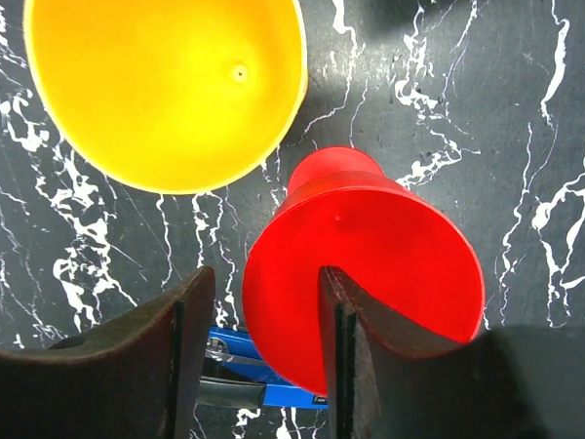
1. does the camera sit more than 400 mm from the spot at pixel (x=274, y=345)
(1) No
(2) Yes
1
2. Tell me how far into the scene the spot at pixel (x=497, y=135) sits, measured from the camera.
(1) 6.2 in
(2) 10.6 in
2
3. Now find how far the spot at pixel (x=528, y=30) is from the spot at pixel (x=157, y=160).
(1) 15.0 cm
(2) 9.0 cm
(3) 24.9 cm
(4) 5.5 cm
3
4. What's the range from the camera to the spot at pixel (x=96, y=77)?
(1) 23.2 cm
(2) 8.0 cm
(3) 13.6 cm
3
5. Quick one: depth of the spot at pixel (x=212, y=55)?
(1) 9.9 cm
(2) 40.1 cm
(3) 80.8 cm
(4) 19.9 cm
4
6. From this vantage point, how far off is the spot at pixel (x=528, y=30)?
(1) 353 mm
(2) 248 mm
2
